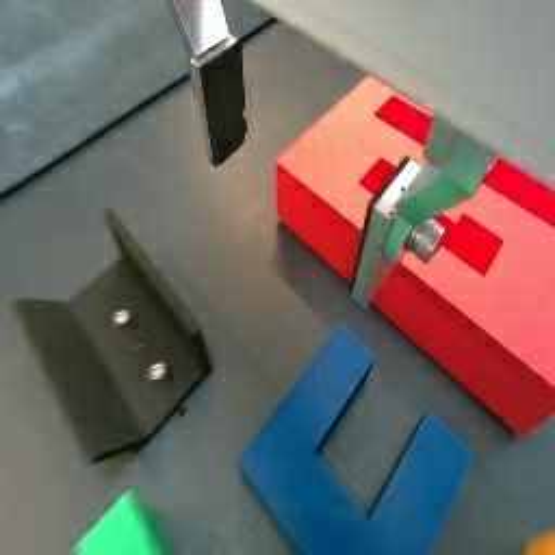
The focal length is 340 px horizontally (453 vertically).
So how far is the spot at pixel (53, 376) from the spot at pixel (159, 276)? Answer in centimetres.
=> 8.2cm
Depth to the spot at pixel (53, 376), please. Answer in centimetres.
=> 21.7cm
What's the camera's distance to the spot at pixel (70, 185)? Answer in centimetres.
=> 35.6cm
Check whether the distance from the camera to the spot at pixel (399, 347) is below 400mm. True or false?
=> true
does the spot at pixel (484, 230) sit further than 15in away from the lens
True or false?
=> false
